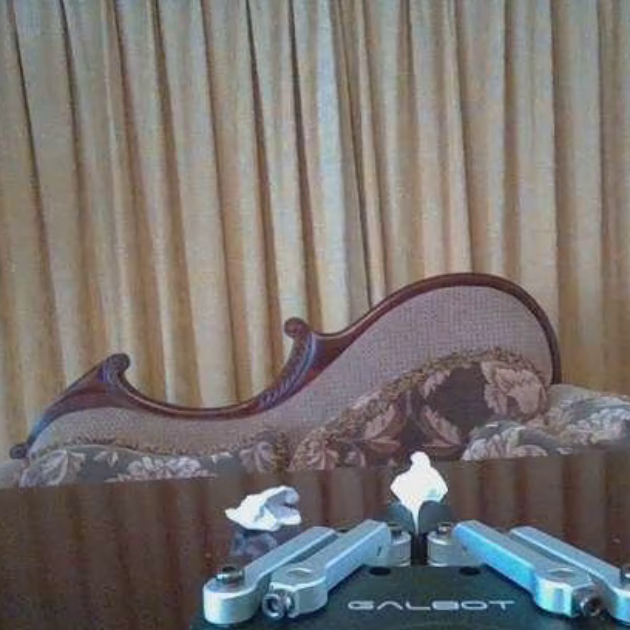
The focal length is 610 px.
Grasp planning: width of the small white scrap at (269, 510)? Reply in plain English.
Approximately 1.3 inches.
distance from camera to the small white scrap at (269, 510)? Reply in plain English.
20.3 inches from the camera.
Can you estimate how long the small white scrap at (269, 510) is? Reply in plain English.
Somewhere around 2.4 inches.
